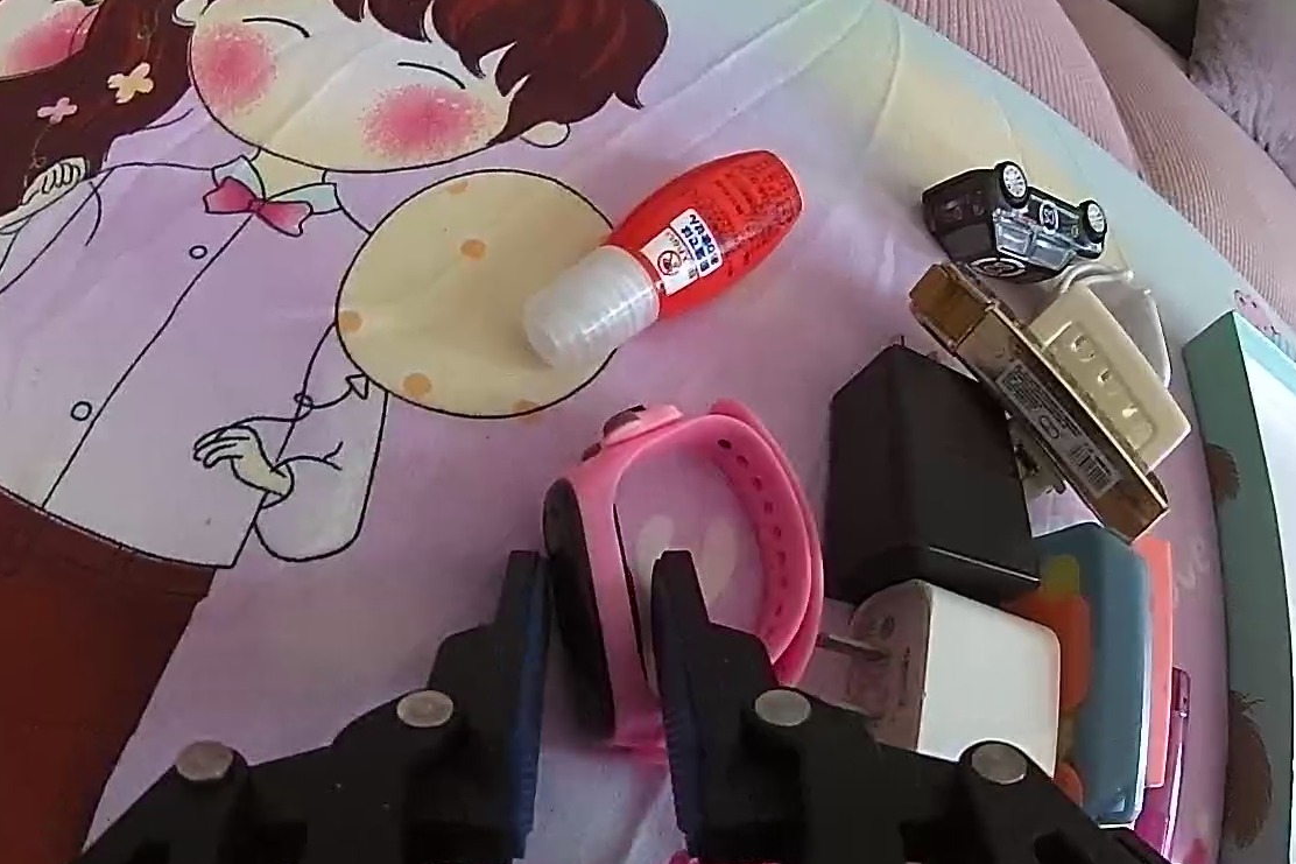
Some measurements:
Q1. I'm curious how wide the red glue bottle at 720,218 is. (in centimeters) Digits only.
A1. 2.4

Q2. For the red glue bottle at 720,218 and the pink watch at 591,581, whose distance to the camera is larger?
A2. red glue bottle

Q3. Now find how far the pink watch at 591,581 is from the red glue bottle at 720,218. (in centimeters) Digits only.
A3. 8.5

